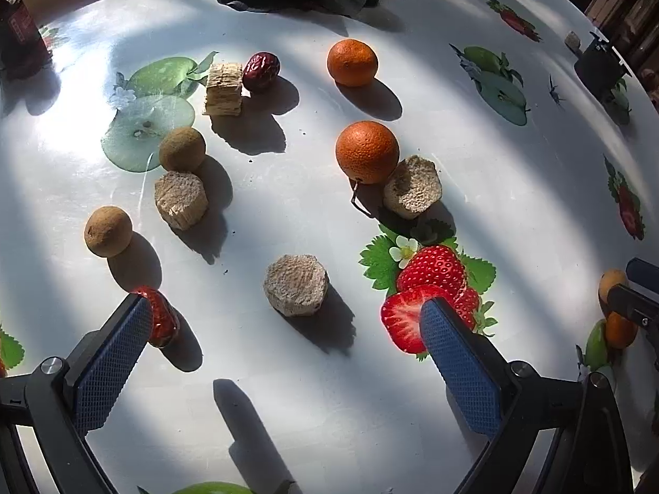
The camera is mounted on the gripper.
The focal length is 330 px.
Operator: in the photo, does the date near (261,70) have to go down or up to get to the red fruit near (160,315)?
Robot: down
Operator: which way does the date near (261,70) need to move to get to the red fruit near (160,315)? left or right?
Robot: left
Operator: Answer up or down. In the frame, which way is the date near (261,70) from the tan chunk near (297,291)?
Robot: up
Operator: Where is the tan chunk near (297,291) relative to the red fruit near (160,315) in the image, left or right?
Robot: right
